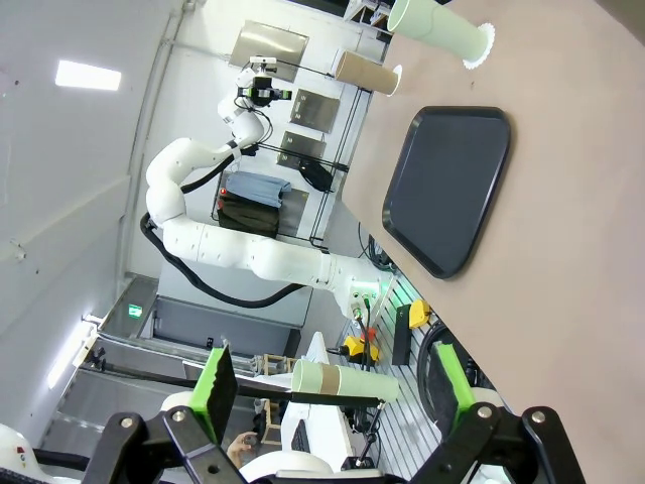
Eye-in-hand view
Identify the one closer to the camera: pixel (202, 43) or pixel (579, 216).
Going with pixel (579, 216).

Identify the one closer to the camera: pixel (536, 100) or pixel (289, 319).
Going with pixel (536, 100).

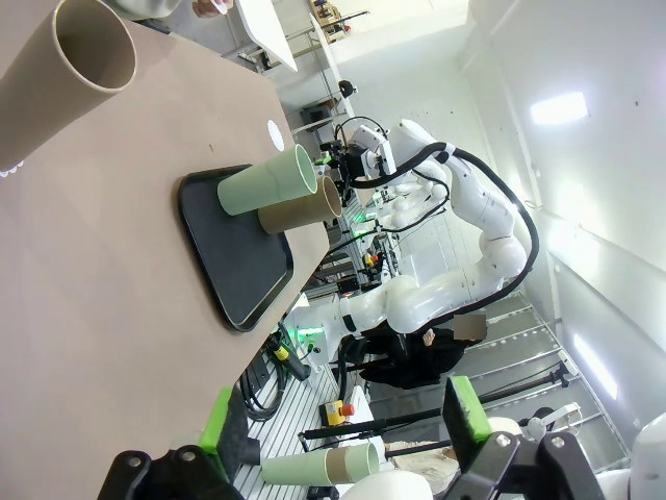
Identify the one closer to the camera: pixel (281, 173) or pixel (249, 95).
Going with pixel (281, 173).

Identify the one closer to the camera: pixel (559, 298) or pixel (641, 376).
Going with pixel (641, 376).

